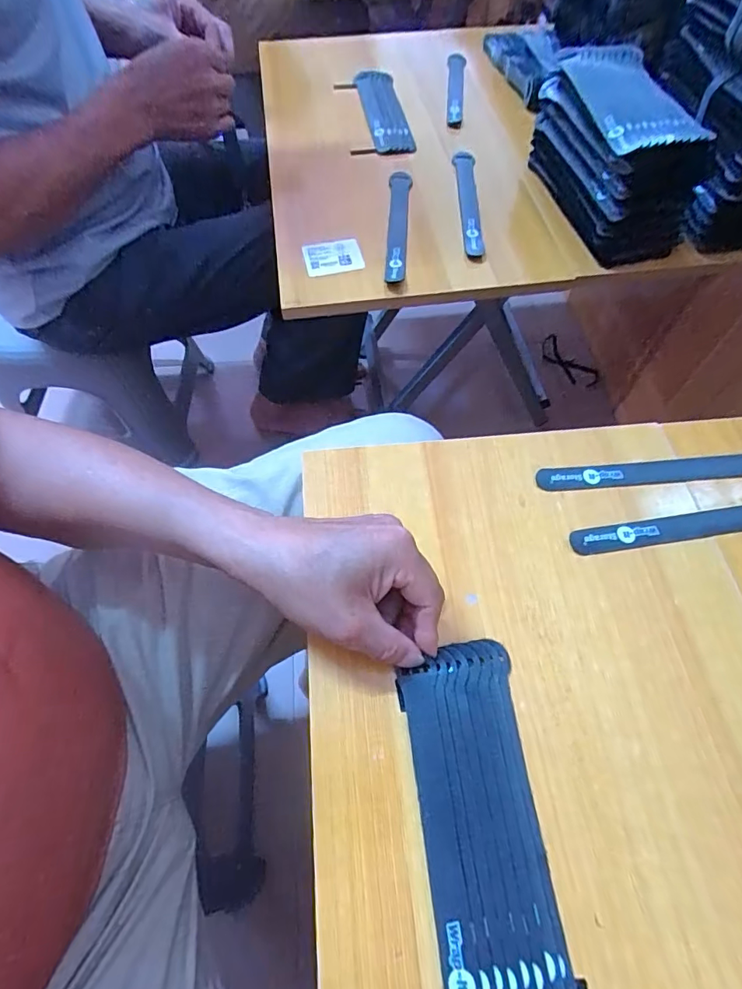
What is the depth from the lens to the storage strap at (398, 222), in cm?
53.2
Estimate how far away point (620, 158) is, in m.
0.463
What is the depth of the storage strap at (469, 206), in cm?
55.5
